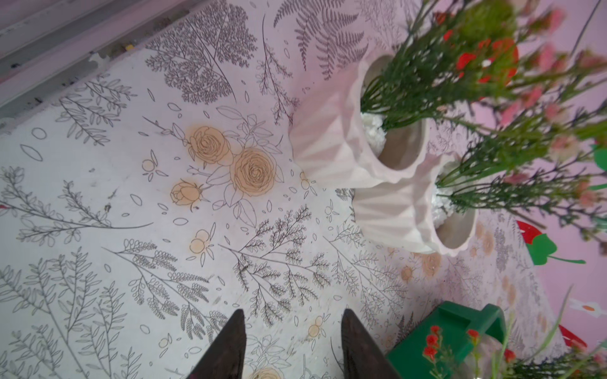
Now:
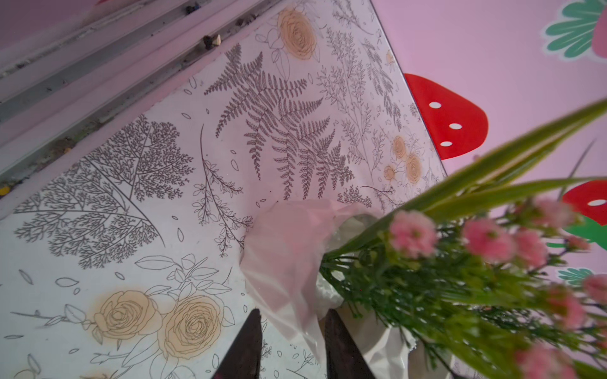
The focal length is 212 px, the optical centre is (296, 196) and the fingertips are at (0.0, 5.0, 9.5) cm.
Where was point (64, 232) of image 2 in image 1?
[173, 70]
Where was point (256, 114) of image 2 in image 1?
[304, 15]
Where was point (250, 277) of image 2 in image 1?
[296, 148]
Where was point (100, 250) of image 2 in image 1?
[194, 91]
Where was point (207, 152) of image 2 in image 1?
[267, 37]
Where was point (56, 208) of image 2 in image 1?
[169, 52]
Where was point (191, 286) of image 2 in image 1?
[253, 140]
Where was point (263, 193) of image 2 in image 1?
[308, 82]
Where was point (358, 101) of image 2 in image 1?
[390, 24]
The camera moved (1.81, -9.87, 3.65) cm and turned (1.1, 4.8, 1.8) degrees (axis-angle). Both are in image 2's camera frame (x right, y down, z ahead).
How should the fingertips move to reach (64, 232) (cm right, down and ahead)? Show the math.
Same point in image 1: (173, 70)
Lens distortion: small, but non-square pixels can throw off triangulation
Estimated depth ≈ 11.3 cm
Right of the camera = (x - centre x) * depth / focal length = (64 - 296) * 11.3 / 212 = -12.4 cm
Down from the camera = (y - centre y) * depth / focal length = (232 - 196) * 11.3 / 212 = 1.9 cm
From the fingertips = (right, down, depth) - fingertips = (-12.4, 1.9, 11.3) - (0.0, 5.0, 9.5) = (-12.4, -3.1, 1.8) cm
Between the fingers? no
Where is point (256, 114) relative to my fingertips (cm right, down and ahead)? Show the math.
Same point in image 1: (304, 15)
Lens distortion: small, but non-square pixels can throw off triangulation
Estimated depth ≈ 17.3 cm
Right of the camera ≈ -3.3 cm
Down from the camera ≈ -6.3 cm
From the fingertips = (right, down, depth) - fingertips = (-3.3, -6.3, 17.3) - (0.0, 5.0, 9.5) = (-3.3, -11.3, 7.8) cm
Between the fingers? no
